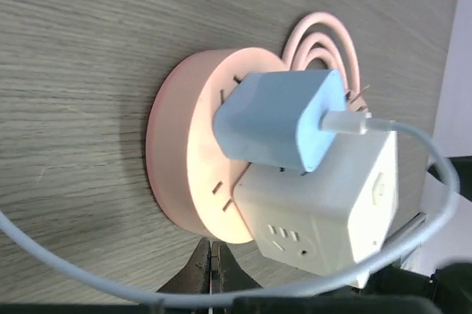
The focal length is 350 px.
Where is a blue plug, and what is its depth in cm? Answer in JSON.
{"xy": [278, 121], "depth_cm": 13.3}
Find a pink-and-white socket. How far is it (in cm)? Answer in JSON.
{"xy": [177, 144], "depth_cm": 14.9}
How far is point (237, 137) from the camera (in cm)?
14.8
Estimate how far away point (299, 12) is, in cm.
24.1
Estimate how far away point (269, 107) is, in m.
0.140
